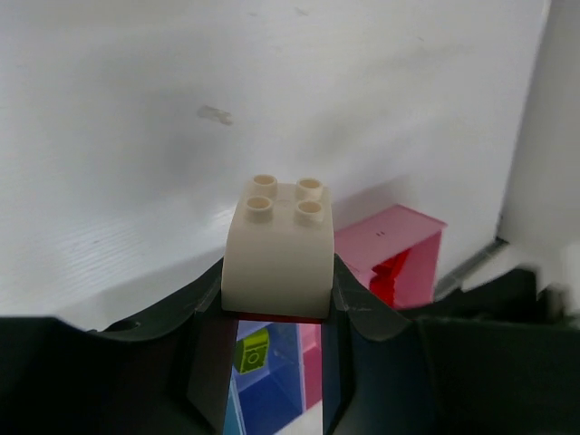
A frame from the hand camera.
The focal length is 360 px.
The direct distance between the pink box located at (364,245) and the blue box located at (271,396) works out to 0.21 meters.
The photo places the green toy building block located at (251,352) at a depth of 0.38 meters.
